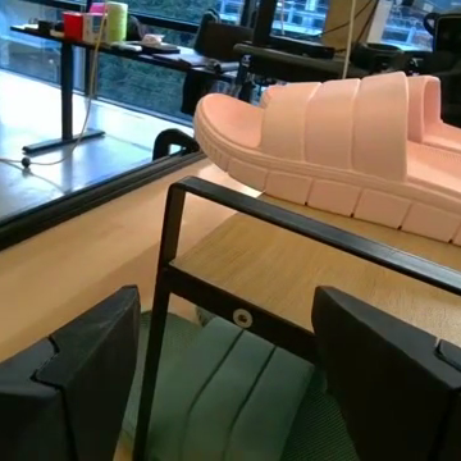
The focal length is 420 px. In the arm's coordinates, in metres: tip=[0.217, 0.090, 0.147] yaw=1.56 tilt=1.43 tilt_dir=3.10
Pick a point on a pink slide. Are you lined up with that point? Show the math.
Pink slide: pixel (387, 141)
Going straight down, the gripper lands: below the image
Error right in the image ≈ 0.080 m
Error up in the image ≈ 0.103 m
Image right, in the arm's axes = (cos(yaw), sin(yaw)) = (cos(1.56), sin(1.56)) = (0.011, 1.000)
Image up, in the arm's axes = (-sin(yaw), cos(yaw)) = (-1.000, 0.011)
Move = error right * image right + error up * image up = 0.080 * (0.011, 1.000) + 0.103 * (-1.000, 0.011) = (-0.102, 0.081) m
New position = tip + move = (0.217, 0.090) + (-0.102, 0.081) = (0.115, 0.171) m
Distance to move = sqrt((-0.102)^2 + 0.081^2) = 0.130 m
Lined up (within 0.02 m)? 0.130 >= 0.02, so no
